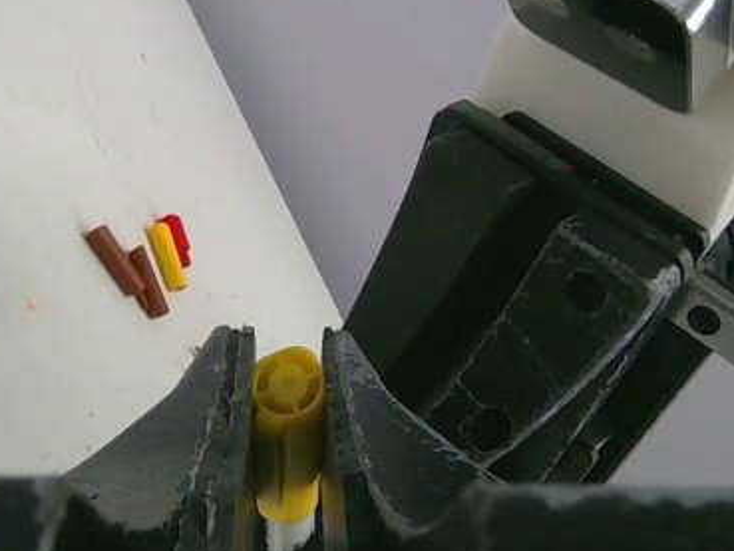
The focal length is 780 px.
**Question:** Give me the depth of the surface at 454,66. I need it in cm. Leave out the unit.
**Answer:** 72.7

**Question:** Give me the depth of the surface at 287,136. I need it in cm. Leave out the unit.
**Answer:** 76.5

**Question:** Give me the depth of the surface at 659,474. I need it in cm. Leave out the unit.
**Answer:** 72.6

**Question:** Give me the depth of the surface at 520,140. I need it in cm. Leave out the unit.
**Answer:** 16.4

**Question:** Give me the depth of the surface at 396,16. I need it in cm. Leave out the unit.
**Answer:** 73.4

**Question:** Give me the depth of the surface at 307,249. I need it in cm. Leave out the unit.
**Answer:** 73.2

